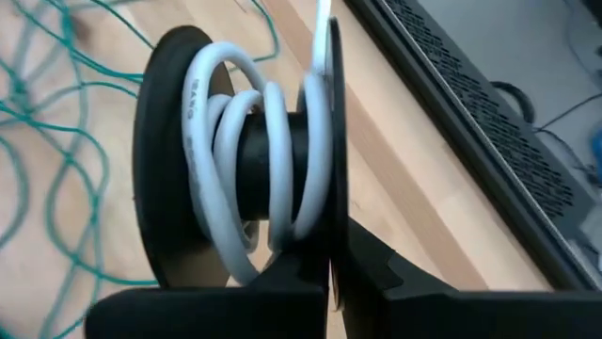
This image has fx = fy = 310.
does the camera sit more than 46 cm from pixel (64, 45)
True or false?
False
